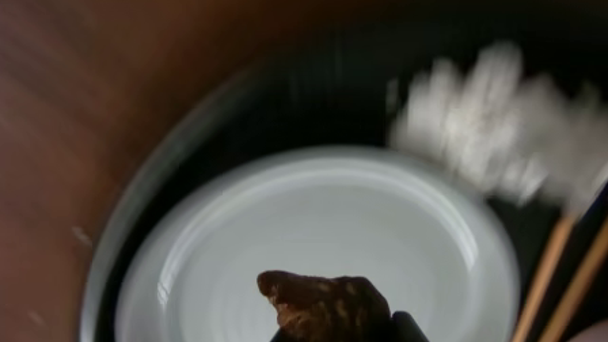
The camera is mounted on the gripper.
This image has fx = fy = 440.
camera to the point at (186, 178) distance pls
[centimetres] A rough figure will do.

That's 19 cm.

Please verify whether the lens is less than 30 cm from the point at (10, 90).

Yes

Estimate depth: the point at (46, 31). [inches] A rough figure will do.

It's 7 in away.

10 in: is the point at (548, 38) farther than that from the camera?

No

